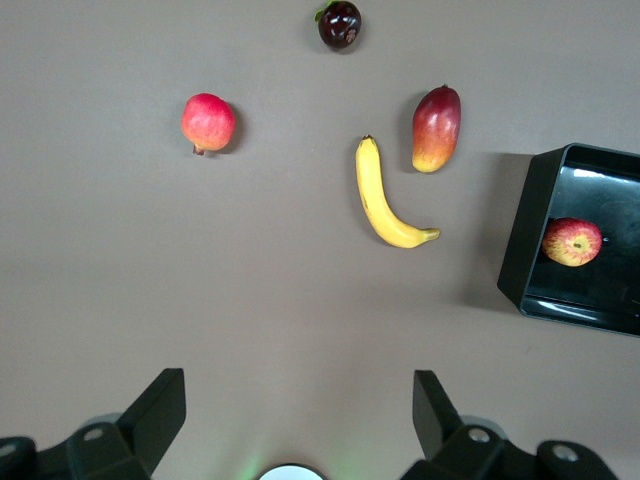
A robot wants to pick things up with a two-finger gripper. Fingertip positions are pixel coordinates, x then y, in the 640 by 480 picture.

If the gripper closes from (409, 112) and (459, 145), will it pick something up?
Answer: Yes

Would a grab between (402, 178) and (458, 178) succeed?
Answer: No

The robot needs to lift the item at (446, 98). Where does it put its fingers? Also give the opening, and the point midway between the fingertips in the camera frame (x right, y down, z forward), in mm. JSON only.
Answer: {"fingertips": [[405, 130], [463, 128]], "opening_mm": 85, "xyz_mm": [164, -169, 569]}

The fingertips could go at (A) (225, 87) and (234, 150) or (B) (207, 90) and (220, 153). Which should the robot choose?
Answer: B

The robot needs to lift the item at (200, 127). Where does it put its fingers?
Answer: [[197, 92], [206, 154]]

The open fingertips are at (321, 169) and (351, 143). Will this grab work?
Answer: No

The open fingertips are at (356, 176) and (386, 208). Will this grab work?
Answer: No

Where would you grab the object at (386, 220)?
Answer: [[360, 219], [391, 195]]

